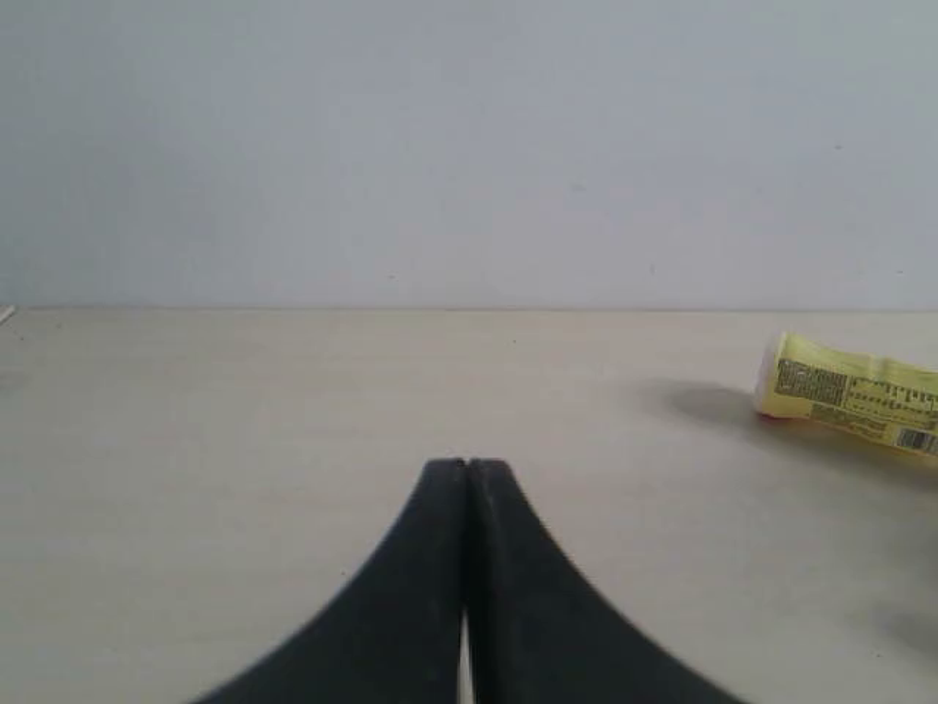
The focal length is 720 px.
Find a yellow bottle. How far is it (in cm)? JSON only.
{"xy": [858, 398], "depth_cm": 51.0}
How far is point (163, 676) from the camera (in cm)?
33.8
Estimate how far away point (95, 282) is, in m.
0.697
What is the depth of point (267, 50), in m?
0.597
